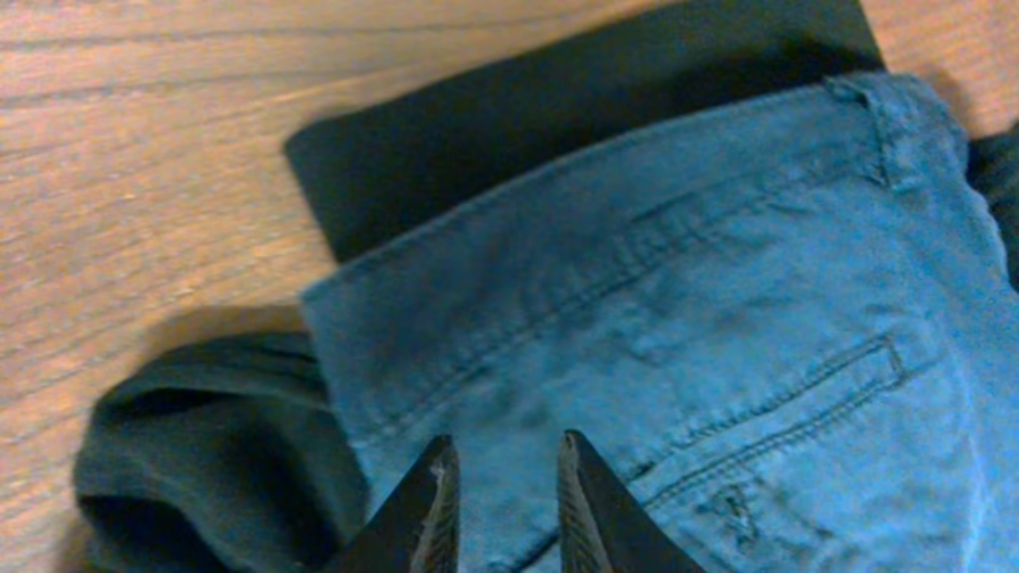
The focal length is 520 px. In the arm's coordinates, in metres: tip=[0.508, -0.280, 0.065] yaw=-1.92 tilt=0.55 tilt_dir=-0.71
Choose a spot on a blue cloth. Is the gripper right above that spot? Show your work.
Blue cloth: pixel (720, 296)
Spot straight below the gripper: (468, 425)
Gap right in the image ≈ 0.075 m
Gap up in the image ≈ 0.036 m
Image right, in the arm's axes = (cos(yaw), sin(yaw)) = (cos(-1.92), sin(-1.92)) = (-0.342, -0.940)
Image up, in the arm's axes = (-sin(yaw), cos(yaw)) = (0.940, -0.342)
Move = gap right * image right + gap up * image up = 0.075 * (-0.342, -0.940) + 0.036 * (0.940, -0.342) = (0.008, -0.083) m
New position = tip + move = (0.508, -0.280) + (0.008, -0.083) = (0.516, -0.363) m
Distance to move = sqrt(0.008^2 + (-0.083)^2) = 0.083 m
Lined up (within 0.02 m)? 0.083 >= 0.02, so no
